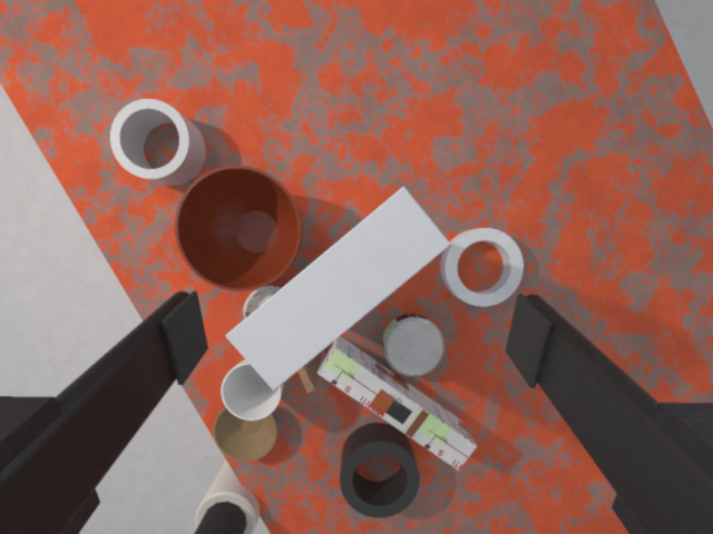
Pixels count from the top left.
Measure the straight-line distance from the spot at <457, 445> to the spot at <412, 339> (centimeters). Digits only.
14.7
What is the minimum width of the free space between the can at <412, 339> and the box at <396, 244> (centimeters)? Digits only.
8.0
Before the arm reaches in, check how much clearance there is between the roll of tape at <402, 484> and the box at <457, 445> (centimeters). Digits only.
2.5
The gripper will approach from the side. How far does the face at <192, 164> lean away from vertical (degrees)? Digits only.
0
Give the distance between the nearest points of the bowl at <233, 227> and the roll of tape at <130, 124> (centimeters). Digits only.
4.4
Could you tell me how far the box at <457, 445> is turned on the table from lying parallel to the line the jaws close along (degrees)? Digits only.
35
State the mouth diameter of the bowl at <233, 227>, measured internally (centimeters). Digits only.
14.5
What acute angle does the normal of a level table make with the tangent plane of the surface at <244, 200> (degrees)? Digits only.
49
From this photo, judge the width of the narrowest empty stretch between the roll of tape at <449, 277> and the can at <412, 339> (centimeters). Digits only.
5.1
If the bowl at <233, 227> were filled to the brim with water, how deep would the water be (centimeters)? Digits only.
7.8
